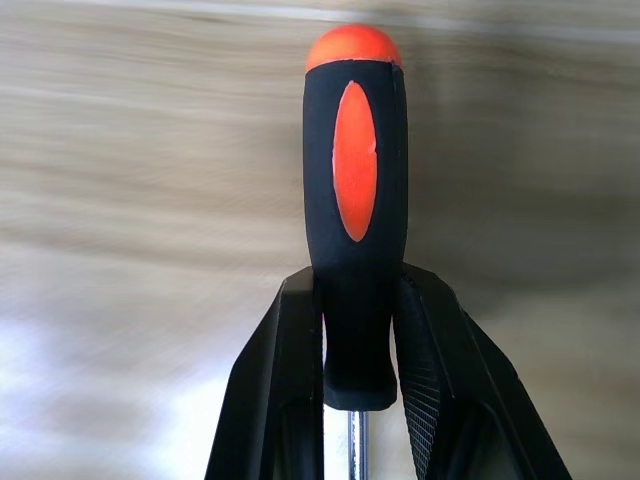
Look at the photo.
### Work out how far the screwdriver at (355,230) is from the camera's viewpoint. Answer in millimetres. Just the number.
84

### What's the z-distance of pixel (257,103) from the camera (millimetres)? Just the number.
120

### Distance from camera: which is greater, pixel (379,96) or pixel (553,75)?
pixel (553,75)

### Distance of pixel (284,42) from the lens (millimetres)? Just the number.
118

### So how far is pixel (526,55) from pixel (257,103) (millimetres)? Just the number.
80

### Pixel (526,55) is how far from the camera (millimetres)? Just the number.
112

